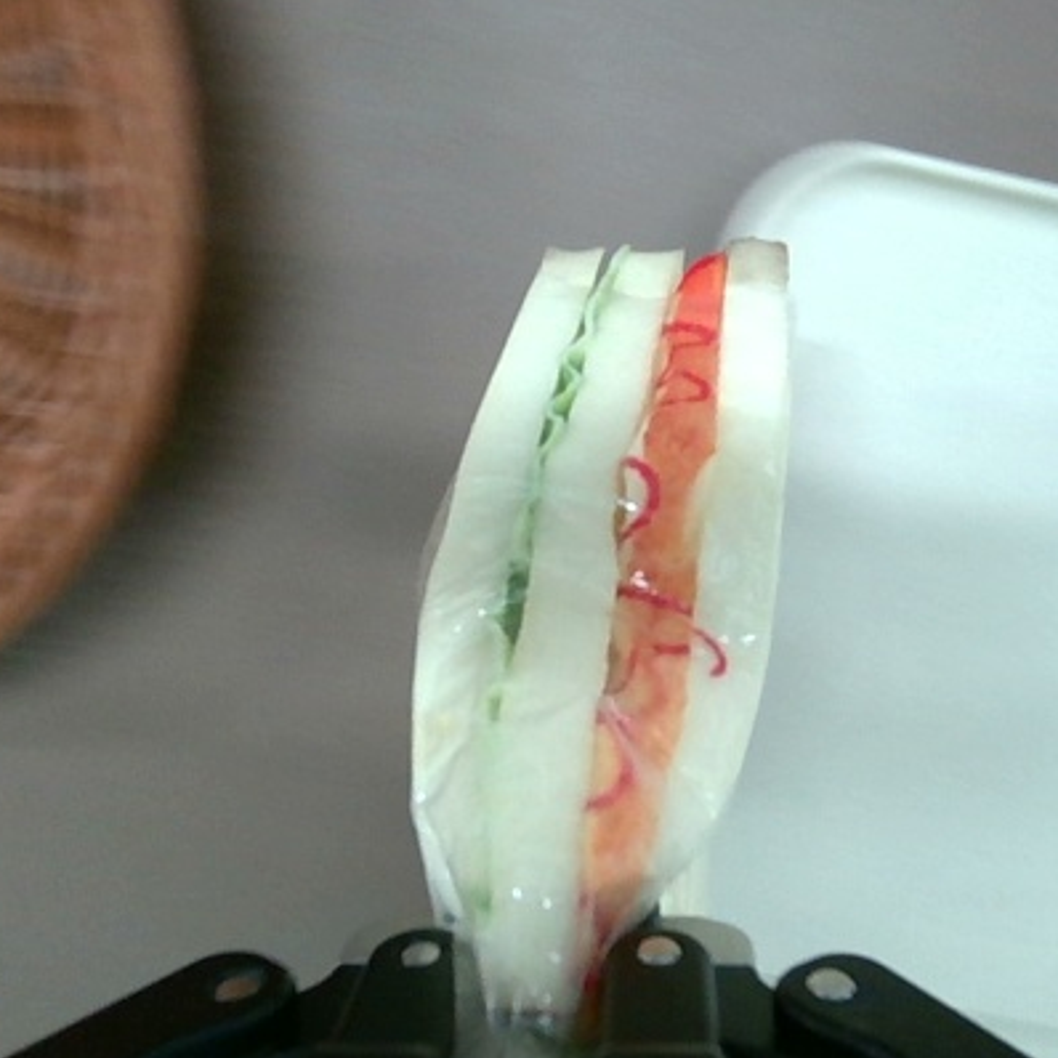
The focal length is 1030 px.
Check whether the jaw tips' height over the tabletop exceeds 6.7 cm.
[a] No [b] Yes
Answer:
b
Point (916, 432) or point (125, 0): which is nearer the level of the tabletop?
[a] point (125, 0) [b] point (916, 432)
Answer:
b
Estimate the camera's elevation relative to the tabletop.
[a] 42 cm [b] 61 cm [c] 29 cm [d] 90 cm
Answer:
c
